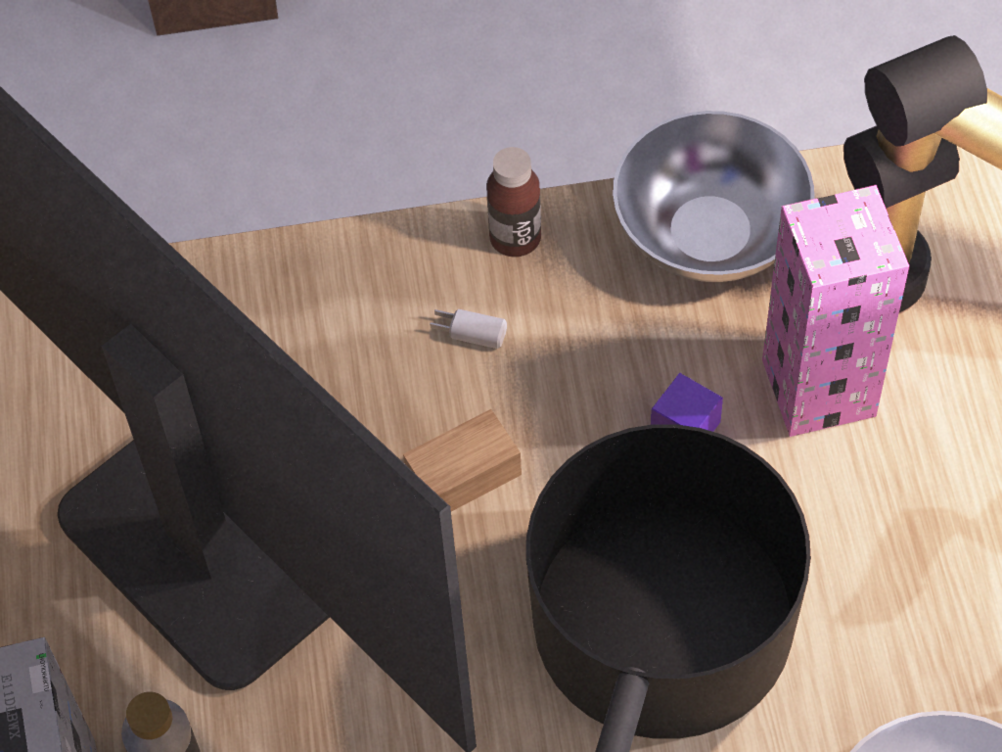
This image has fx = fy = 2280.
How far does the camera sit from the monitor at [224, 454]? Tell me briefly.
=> Roughly 5.1 ft.
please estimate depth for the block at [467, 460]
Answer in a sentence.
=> I'd estimate 5.7 ft.
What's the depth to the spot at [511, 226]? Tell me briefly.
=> Somewhere near 6.0 ft.
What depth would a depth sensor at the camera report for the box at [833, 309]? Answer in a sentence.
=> The camera is 5.3 ft from the box at [833, 309].
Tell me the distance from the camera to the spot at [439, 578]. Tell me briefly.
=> Maybe 4.4 ft.
